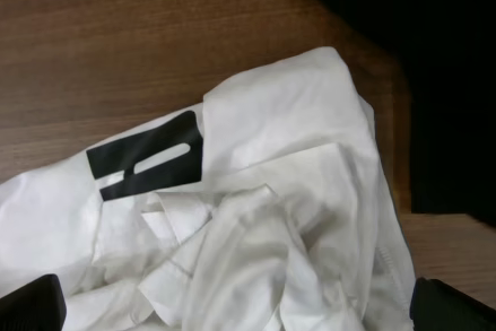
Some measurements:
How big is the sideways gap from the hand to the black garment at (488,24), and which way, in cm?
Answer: right by 13.4
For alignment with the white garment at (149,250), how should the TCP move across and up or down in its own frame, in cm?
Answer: left by 6.3 and down by 8.1
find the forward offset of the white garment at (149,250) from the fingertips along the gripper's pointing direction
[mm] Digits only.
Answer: 121
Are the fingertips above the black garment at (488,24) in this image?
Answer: no
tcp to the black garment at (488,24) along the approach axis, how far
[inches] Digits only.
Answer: 5.6
